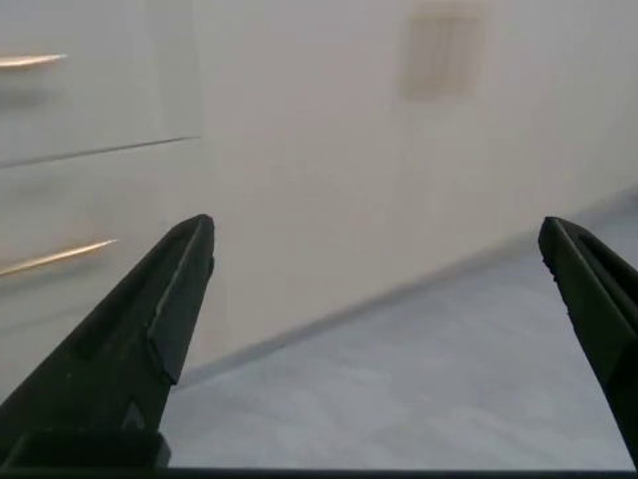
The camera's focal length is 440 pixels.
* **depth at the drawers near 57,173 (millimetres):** 525
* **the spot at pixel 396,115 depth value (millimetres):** 737
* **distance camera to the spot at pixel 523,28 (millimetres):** 771
